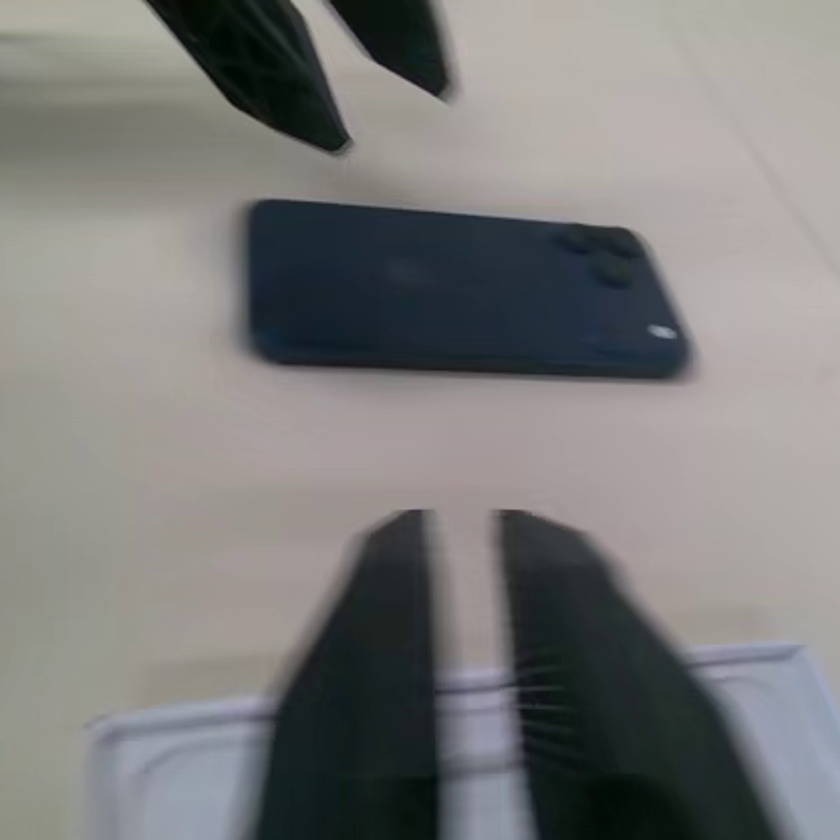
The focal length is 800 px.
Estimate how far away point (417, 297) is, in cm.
25.5
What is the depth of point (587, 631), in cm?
7.0
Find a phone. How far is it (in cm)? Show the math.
Position in the image: (355, 287)
Edges: (248, 281), (666, 297)
Span in pixels = sqrt((666 - 248)**2 + (297 - 281)**2) = 418 px
Actual span ~ 14.5 cm
Depth = focal length * actual span / span in pixels = 800 * 14.5 / 418 = 27.8 cm
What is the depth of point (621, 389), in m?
0.266
